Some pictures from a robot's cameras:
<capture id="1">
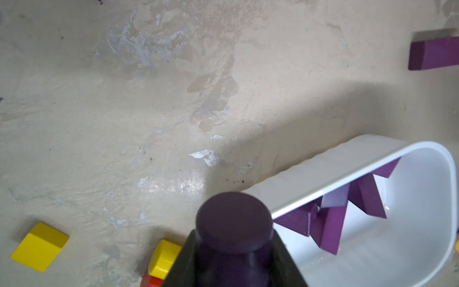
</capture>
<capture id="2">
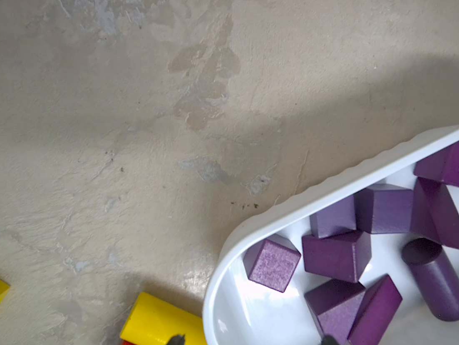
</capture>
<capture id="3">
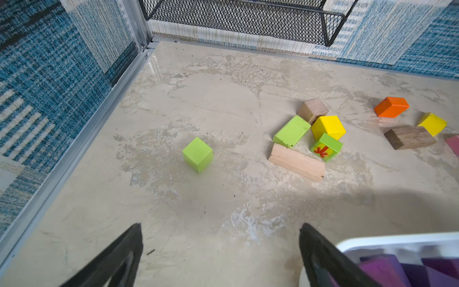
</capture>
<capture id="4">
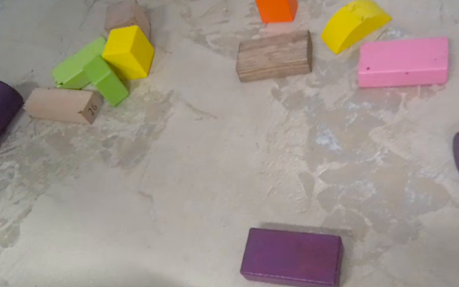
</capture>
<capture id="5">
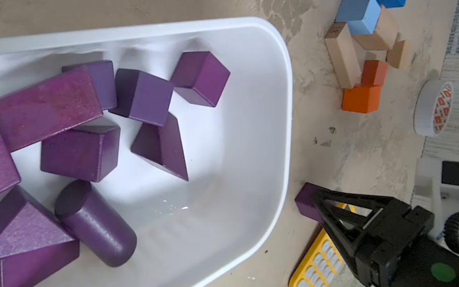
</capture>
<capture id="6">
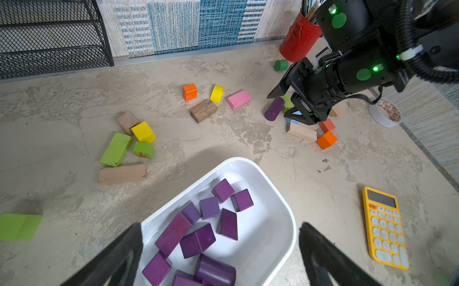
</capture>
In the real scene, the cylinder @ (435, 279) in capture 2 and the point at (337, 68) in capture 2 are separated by 16.7 cm, point to point.
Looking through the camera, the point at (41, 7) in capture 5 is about 16.8 cm away.
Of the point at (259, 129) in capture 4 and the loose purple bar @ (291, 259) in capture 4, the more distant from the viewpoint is the point at (259, 129) in capture 4.
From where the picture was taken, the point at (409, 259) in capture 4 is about 21.9 cm away.
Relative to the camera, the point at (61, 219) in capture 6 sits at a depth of 25.2 cm.
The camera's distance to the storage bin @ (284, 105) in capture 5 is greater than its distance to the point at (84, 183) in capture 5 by 6.8 cm.
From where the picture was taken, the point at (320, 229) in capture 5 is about 48.5 cm away.
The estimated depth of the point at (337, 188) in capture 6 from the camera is 37.6 cm.
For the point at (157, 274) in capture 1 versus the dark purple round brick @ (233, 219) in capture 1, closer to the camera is the dark purple round brick @ (233, 219) in capture 1.
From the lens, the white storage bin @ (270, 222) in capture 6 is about 31.0 cm away.
